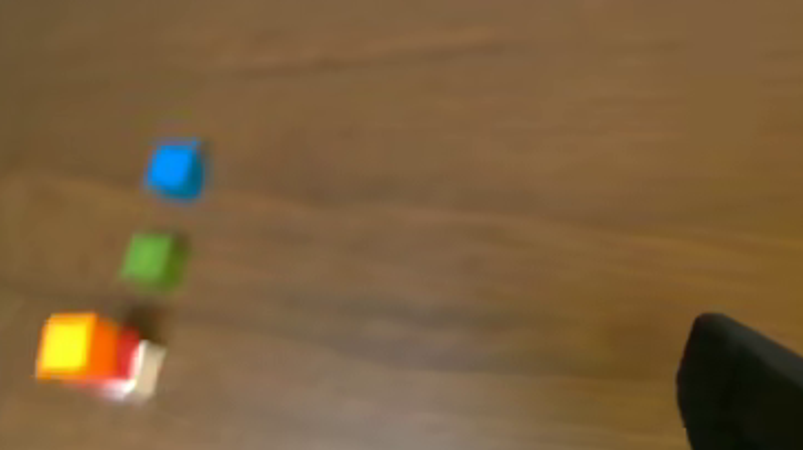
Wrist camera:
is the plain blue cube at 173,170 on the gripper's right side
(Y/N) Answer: N
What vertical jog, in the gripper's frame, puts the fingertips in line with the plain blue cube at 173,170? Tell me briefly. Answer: It's 16.0 cm down in the gripper's frame.
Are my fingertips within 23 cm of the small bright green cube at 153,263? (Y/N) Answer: N
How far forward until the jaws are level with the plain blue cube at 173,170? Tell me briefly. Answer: Close to 30.3 cm.
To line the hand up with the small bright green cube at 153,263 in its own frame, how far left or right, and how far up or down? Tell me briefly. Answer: Shift 11.3 cm to the left and 20.8 cm down.
